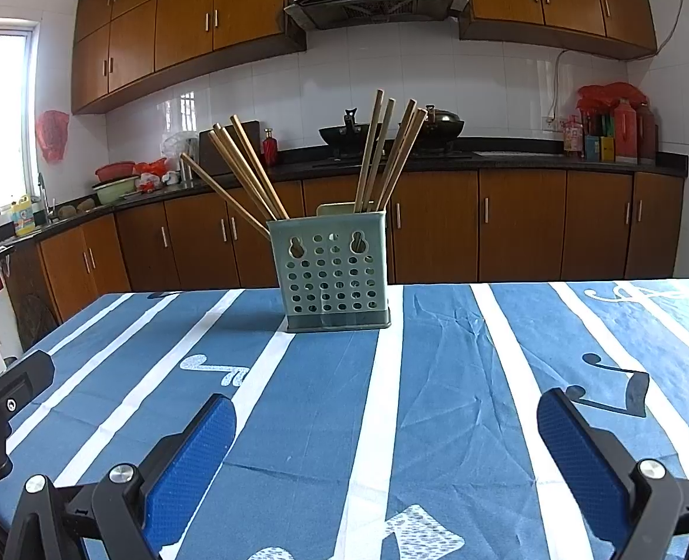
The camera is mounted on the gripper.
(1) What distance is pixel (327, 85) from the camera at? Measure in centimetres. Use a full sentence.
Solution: In camera coordinates, pixel (327, 85) has a depth of 186.8 cm.
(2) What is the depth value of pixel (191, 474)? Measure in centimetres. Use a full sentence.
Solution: The depth at pixel (191, 474) is 8.3 cm.
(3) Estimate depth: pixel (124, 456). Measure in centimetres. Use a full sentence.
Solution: The distance between the lens and pixel (124, 456) is 25.1 cm.
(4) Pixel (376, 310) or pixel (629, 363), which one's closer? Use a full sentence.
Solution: Between pixel (376, 310) and pixel (629, 363), the nearer to the camera turns out to be pixel (629, 363).
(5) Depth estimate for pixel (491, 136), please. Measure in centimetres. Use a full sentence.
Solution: Seen from the camera, pixel (491, 136) lies at a depth of 181.8 cm.
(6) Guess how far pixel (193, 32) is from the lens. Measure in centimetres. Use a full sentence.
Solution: Pixel (193, 32) appears at a camera distance of 150.1 cm.
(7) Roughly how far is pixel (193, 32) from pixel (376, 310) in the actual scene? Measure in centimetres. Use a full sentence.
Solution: The straight-line distance between pixel (193, 32) and pixel (376, 310) is 195.2 cm.
